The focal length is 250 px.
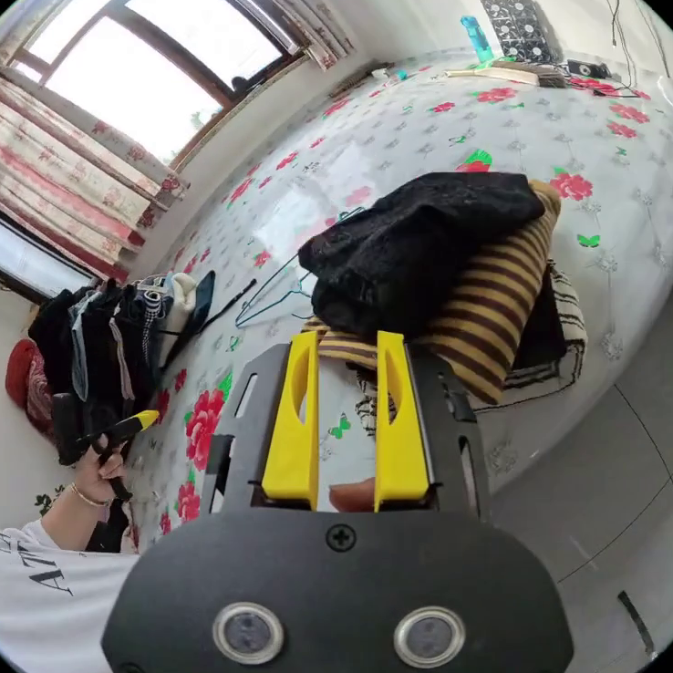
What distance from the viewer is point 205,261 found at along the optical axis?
3.554ft

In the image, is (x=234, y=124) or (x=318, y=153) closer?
(x=318, y=153)

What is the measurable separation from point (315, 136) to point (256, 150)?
704mm

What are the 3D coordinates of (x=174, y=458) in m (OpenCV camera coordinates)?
(-0.459, 0.345, 0.591)

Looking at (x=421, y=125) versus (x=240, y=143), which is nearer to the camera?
(x=421, y=125)

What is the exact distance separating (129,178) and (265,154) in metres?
0.98

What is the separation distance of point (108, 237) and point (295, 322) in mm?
1905

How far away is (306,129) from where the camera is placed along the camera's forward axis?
4.021 feet

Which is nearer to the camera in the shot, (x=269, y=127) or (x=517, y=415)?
(x=517, y=415)

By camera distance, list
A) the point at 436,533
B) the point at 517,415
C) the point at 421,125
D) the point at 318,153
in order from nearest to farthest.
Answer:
the point at 436,533, the point at 517,415, the point at 421,125, the point at 318,153

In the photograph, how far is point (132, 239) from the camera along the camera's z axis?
143.9cm

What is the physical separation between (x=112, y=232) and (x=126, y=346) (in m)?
1.39

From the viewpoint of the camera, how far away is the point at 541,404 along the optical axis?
22.8 cm

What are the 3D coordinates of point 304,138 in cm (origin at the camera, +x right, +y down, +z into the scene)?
(-17.2, -109.3, 116.2)

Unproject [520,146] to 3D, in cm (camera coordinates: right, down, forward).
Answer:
(40.1, -41.1, 37.8)

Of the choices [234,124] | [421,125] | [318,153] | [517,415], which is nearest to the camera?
[517,415]

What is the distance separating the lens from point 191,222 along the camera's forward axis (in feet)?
5.28

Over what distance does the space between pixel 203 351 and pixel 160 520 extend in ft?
1.77

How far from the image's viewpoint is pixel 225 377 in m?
0.59

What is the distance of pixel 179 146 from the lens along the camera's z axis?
1.33 metres

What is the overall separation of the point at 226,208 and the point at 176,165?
62.5 centimetres

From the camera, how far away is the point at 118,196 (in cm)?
120.8

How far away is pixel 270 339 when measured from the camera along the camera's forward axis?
21.33 inches
